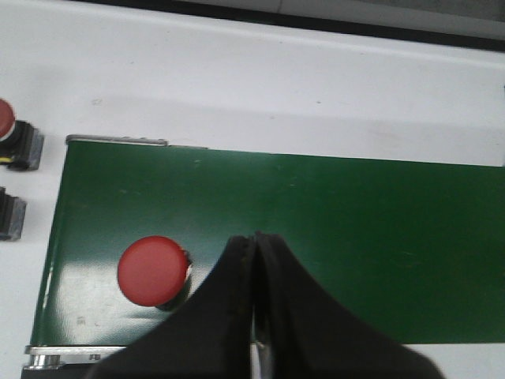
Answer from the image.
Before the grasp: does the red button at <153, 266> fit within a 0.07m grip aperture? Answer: Yes
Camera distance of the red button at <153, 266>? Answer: About 22.0cm.
